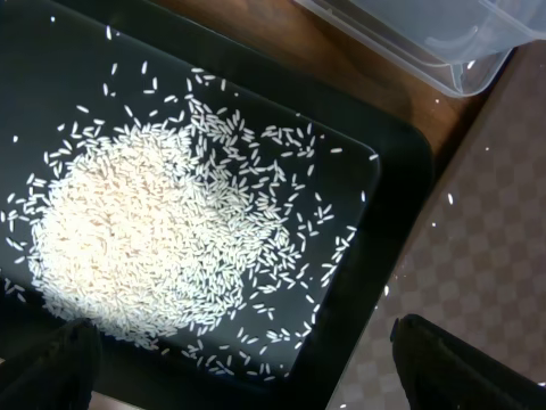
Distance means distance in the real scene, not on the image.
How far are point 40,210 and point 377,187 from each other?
19.9 centimetres

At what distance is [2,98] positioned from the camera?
19.5cm

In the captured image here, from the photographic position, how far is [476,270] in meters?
0.245

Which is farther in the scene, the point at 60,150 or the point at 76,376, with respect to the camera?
the point at 60,150

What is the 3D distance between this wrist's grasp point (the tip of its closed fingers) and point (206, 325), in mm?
138

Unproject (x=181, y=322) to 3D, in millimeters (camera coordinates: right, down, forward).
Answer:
(-56, 72, 220)

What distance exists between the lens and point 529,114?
240 millimetres

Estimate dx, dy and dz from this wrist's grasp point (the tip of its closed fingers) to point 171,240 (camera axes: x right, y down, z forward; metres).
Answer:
(-0.052, -0.013, 0.119)

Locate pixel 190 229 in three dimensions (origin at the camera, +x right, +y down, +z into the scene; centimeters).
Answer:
(-4.9, 1.4, 21.5)

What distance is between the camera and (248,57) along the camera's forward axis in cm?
18.3

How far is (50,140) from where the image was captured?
200mm

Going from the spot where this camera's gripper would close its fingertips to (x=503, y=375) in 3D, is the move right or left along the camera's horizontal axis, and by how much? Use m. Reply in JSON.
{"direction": "right", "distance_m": 0.047}

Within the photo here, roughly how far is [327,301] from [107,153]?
0.159 metres

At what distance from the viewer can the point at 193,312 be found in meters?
0.221

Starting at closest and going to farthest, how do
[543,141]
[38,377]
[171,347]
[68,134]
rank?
[38,377] → [68,134] → [171,347] → [543,141]

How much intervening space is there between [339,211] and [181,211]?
0.312ft

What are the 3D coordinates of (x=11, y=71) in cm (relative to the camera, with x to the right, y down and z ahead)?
(-14.6, -7.5, 19.4)

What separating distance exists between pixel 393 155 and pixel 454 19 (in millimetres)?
77

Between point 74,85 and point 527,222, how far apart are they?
0.288m

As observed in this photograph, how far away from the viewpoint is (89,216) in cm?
20.6

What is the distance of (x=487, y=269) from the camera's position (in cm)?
24.6

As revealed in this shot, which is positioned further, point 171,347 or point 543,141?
point 543,141

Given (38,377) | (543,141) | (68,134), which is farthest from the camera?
(543,141)

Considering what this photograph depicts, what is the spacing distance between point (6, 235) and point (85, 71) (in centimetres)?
10.5

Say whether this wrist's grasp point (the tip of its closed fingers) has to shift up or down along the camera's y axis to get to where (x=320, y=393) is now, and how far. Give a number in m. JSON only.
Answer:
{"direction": "down", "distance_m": 0.074}

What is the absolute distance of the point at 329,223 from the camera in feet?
0.750

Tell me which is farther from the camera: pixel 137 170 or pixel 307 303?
pixel 307 303
